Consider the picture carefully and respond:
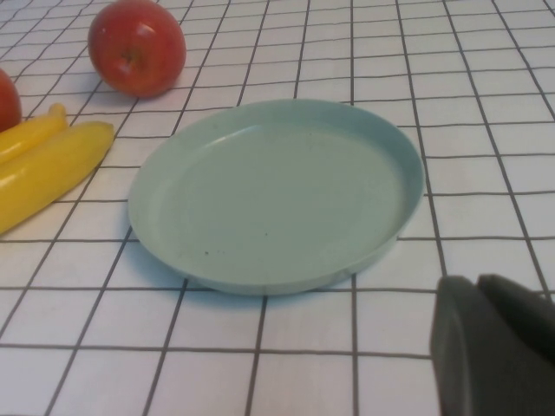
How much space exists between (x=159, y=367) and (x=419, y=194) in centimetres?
17.9

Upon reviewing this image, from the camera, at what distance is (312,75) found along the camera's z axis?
1.587 feet

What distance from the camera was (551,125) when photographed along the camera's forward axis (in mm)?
389

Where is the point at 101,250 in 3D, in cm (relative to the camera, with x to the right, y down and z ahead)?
(-11.1, 2.0, 33.9)

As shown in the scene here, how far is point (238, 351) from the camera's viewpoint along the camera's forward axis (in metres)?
0.269

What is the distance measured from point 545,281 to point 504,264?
0.022 metres

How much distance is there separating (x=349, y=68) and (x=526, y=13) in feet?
0.670

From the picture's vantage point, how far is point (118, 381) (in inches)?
10.40

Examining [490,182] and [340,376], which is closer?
[340,376]

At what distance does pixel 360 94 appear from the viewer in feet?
1.478

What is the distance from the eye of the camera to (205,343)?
275mm

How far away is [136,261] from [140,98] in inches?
8.33

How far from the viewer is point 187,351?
0.895 feet

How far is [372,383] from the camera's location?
0.248m

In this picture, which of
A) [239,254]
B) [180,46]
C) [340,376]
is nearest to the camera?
[340,376]

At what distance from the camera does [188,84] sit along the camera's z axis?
1.626 feet

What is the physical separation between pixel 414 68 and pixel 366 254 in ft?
0.785

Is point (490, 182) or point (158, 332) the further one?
point (490, 182)

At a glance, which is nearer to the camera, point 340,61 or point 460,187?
point 460,187

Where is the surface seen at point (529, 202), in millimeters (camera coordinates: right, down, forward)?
(158, -11, 330)

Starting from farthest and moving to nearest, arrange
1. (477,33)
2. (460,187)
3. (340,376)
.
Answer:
(477,33) > (460,187) > (340,376)

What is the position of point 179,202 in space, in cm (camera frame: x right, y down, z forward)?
(-6.5, -1.2, 36.0)

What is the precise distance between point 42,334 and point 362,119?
25.5cm
